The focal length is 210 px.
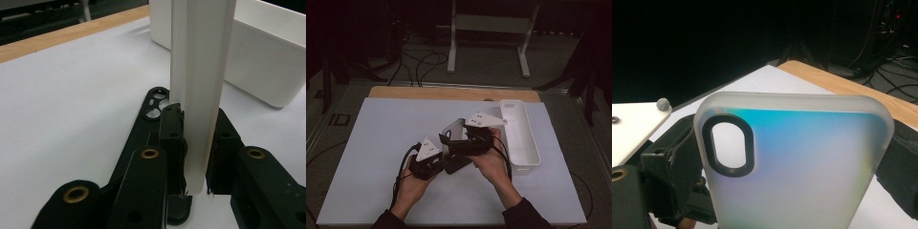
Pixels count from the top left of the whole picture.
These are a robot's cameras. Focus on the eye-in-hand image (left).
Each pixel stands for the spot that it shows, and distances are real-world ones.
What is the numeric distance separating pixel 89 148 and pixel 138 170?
0.177 m

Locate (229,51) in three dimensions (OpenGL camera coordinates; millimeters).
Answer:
(105, 87, -274)

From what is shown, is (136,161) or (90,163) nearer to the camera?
(136,161)

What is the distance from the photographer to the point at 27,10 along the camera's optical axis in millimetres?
1850

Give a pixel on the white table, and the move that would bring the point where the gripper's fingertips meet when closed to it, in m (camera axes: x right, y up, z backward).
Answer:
(55, 110), offset (-0.141, 0.013, -0.157)

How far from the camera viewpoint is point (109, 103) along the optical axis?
278mm

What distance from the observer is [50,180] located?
0.205 m

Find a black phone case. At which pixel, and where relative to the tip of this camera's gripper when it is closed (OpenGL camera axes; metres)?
[153,118], offset (-0.019, 0.003, -0.132)

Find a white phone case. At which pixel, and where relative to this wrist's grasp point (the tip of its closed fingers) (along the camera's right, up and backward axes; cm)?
(201,86), offset (-0.5, 1.6, 4.9)

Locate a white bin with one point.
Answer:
(279, 57)

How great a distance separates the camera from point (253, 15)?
0.312 meters

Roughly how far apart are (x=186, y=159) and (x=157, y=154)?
0.049 feet

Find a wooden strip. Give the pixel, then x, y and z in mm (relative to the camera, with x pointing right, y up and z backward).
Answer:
[48,40], at (-205, 147, -430)

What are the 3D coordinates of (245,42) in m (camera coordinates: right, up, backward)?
(0.116, 0.091, -0.251)

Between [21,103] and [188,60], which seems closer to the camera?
[188,60]

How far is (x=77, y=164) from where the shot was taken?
0.712 ft

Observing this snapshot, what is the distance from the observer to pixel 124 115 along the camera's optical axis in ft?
0.863

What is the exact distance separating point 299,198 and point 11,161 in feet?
0.810

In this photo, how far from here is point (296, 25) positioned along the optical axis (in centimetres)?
27.8

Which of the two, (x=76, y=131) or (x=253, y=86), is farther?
(x=253, y=86)

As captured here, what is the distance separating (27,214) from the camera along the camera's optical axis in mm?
184

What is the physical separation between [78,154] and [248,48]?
236 millimetres
